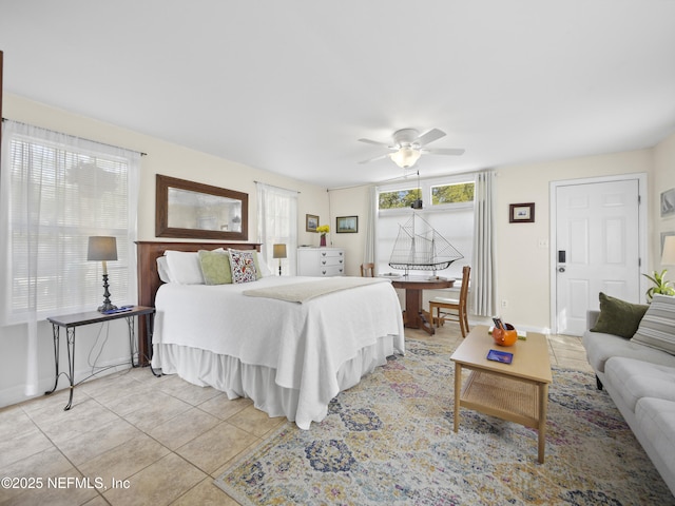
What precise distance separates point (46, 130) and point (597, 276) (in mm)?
6073

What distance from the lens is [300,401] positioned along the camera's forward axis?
6.41ft

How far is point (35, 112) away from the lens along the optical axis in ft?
8.05

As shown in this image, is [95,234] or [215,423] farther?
[95,234]

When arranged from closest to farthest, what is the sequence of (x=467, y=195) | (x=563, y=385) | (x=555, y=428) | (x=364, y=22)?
(x=364, y=22)
(x=555, y=428)
(x=563, y=385)
(x=467, y=195)

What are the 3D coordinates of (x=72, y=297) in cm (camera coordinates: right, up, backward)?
(-232, -39, -263)

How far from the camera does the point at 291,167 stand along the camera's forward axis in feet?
14.4

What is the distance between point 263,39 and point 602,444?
10.3 feet

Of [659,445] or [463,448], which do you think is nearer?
[659,445]

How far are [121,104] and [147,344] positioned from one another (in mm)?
2253

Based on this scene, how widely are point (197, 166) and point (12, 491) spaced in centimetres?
313

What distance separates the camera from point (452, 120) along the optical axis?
2.82m

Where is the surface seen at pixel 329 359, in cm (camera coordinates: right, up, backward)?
(-5, -72, -203)

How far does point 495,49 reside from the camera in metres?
1.84

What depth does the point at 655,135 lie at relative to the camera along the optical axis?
3186mm

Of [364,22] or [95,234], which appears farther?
[95,234]

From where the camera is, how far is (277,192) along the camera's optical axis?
4.77m

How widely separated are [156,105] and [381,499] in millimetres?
3168

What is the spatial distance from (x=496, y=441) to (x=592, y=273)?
3.27 m

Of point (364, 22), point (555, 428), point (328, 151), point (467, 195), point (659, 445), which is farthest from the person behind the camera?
point (467, 195)

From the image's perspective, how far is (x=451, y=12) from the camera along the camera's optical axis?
157cm

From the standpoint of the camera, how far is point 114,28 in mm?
1676

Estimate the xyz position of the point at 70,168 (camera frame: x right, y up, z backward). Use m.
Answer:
(-2.33, 0.74, -2.62)
